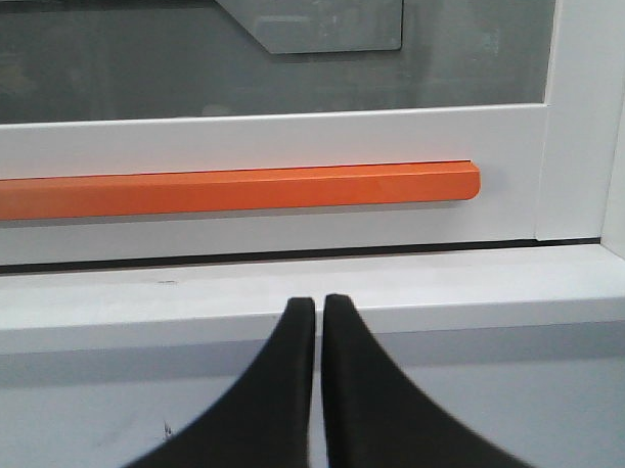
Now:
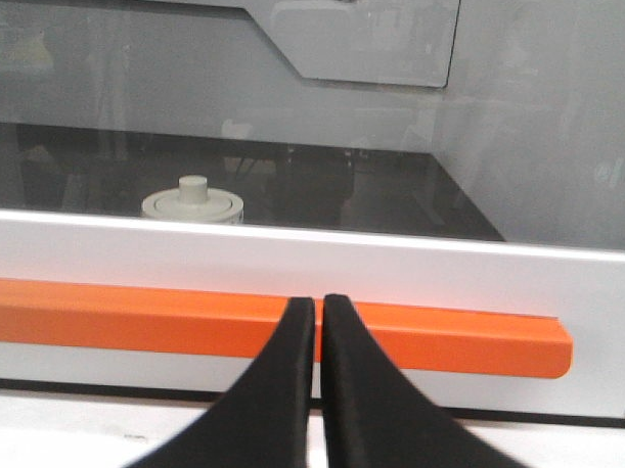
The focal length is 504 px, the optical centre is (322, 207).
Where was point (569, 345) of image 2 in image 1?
[476, 173]
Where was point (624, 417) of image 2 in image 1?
[534, 237]
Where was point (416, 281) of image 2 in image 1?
[363, 144]
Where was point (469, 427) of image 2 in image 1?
[416, 257]
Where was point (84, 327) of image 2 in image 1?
[118, 198]
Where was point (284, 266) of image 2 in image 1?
[263, 142]
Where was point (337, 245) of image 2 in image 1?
[300, 121]
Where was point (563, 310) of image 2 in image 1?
[472, 153]
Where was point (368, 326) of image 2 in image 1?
[329, 176]
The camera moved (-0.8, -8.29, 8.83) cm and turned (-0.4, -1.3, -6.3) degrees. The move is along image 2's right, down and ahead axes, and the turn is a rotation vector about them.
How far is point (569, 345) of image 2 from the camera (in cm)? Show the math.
Match in image 1: (476, 173)
Lens distortion: small
With the camera's turn undone = (476, 173) rotated by (0.4, 1.3, 6.3) degrees = (492, 187)
Parallax in y = 187 - 345 = -158 px
Pixels from centre = 187 - 207 = -20 px
Depth = (focal length * move down - pixels from centre * move ahead) / parallax = (504 * (-8.29) - (-20) * 8.83) / (-158) = (-4178.16 - (-176.6)) / (-158) = -4001.56 / (-158) = 25.3 cm
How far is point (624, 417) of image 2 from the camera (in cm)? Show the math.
Match in image 1: (534, 237)
Lens distortion: small
With the camera's turn undone = (534, 237) rotated by (0.4, 1.3, 6.3) degrees = (543, 258)
Parallax in y = 258 - 417 = -159 px
Pixels from centre = 258 - 207 = 51 px
Depth = (focal length * move down - pixels from centre * move ahead) / parallax = (504 * (-8.29) - 51 * 8.83) / (-159) = (-4178.16 - 450.33) / (-159) = -4628.49 / (-159) = 29.1 cm
